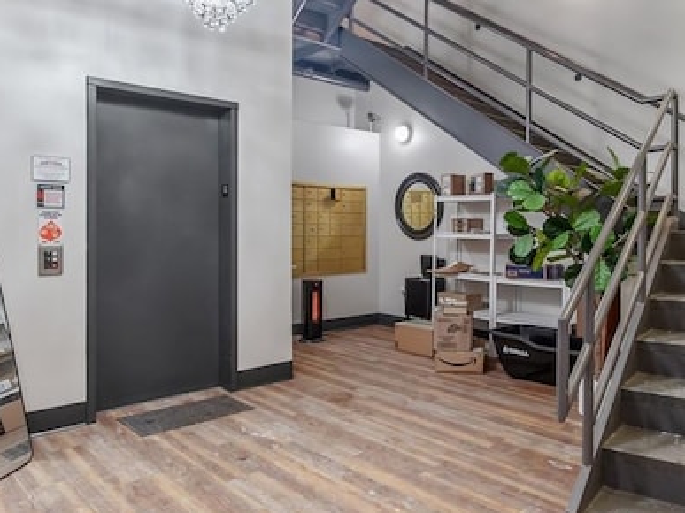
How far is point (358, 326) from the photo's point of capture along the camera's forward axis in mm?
7261

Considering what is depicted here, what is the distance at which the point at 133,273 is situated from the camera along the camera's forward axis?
13.8 feet

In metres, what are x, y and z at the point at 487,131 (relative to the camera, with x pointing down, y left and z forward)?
(-1.11, -1.30, 4.73)

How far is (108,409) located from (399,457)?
2.16m

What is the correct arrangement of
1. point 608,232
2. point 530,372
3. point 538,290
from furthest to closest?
point 538,290 > point 530,372 > point 608,232

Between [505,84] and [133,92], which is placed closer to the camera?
[133,92]

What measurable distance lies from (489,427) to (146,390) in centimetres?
249

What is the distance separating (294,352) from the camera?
5850 mm

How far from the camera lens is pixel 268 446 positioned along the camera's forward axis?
340cm

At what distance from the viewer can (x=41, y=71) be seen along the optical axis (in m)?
3.62

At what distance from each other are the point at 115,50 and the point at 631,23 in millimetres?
4265

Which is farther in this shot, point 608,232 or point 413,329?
point 413,329

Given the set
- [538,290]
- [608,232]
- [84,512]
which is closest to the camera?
[608,232]

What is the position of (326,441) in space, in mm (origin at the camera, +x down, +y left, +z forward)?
(1123, 77, 3446)

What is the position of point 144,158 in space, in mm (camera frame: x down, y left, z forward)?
(-714, 1399, 4187)

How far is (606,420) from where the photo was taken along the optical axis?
2.32 meters

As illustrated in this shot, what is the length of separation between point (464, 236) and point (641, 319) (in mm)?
3021

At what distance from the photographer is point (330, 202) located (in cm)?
699

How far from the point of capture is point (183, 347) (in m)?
4.43

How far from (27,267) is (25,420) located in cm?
90

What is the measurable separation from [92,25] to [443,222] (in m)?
3.98

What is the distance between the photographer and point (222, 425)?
379 cm

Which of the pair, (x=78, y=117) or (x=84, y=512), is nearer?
(x=84, y=512)
